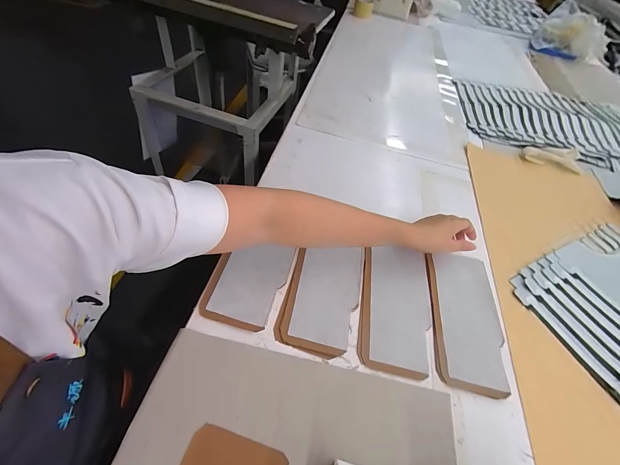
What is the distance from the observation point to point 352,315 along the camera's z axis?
0.428m

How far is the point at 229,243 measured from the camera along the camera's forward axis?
35.2cm

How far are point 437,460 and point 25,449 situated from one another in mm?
393

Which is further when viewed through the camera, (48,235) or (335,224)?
(335,224)

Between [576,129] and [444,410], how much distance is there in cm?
93.7

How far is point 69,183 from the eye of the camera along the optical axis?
204 mm

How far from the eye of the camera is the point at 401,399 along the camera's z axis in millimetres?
366

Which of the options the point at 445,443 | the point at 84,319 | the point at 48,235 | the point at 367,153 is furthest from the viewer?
the point at 367,153

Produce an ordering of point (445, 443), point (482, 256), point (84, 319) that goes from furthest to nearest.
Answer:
1. point (482, 256)
2. point (445, 443)
3. point (84, 319)

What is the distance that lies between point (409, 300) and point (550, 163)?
624 millimetres

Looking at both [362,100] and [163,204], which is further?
[362,100]

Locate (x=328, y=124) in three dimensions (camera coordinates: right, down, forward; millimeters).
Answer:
(47, -272, 724)

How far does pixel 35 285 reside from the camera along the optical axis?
0.193 meters

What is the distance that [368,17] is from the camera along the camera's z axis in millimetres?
1328

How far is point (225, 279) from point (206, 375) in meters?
0.128

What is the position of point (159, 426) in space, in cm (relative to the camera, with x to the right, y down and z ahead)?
(-16.1, 20.8, 30.9)

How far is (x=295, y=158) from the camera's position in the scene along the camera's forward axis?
62.6 cm

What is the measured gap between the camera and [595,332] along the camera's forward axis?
0.466 m

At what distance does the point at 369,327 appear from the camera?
420mm

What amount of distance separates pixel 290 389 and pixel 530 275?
1.516 feet

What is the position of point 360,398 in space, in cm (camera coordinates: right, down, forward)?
(6.2, 20.7, 36.0)

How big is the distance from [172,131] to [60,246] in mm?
925

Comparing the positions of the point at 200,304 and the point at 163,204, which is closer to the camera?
the point at 163,204
